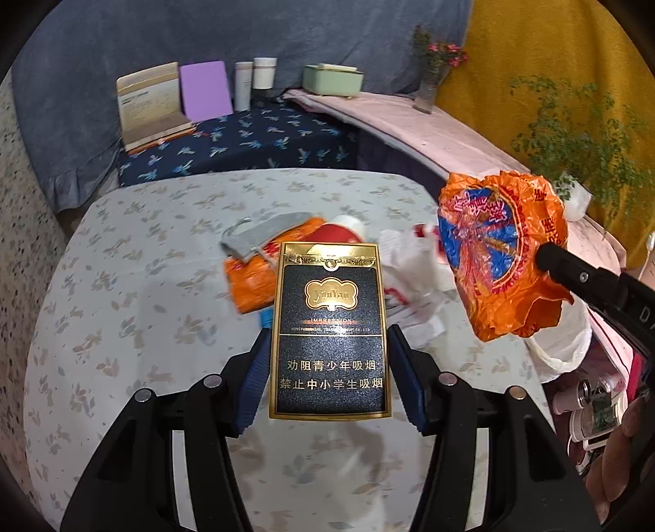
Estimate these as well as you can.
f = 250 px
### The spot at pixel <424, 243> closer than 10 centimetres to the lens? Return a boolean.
False

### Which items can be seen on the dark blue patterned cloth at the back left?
A tan box or case, a purple panel, and two white-topped containers

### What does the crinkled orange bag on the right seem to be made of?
Shiny plastic film

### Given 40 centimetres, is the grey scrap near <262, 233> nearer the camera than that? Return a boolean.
True

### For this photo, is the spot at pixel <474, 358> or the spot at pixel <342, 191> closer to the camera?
The spot at pixel <474, 358>.

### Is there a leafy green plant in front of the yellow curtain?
Yes, a leafy green plant stands in front of the yellow curtain.

